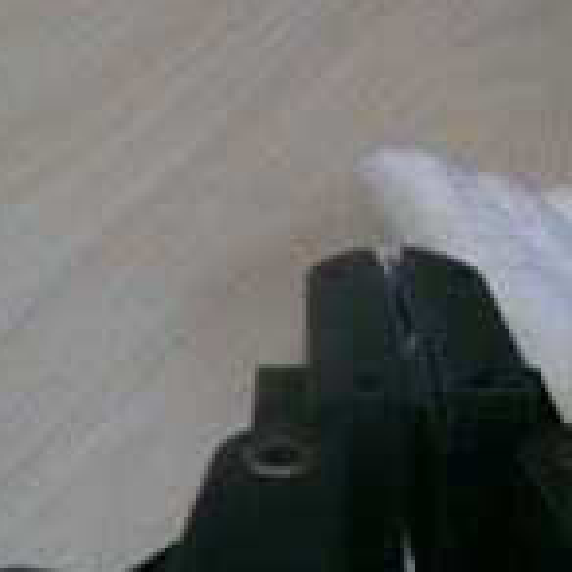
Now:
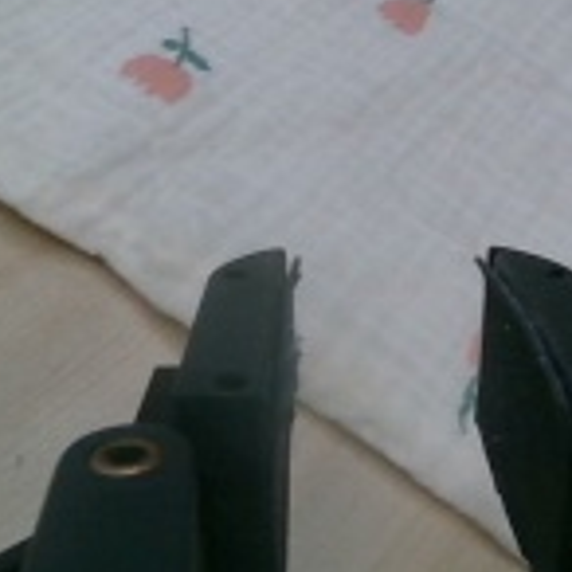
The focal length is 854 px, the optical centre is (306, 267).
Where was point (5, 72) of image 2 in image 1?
out of view
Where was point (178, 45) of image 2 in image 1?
out of view
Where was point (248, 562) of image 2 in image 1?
on the gripper
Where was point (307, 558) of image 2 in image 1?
out of view
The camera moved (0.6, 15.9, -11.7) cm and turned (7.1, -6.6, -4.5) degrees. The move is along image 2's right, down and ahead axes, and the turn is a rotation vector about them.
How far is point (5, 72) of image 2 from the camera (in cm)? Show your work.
Same point in image 1: out of view, so can't triangulate
Depth by eye ≈ 19.5 cm
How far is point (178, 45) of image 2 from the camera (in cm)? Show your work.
Same point in image 1: out of view, so can't triangulate
Depth by eye ≈ 21.5 cm
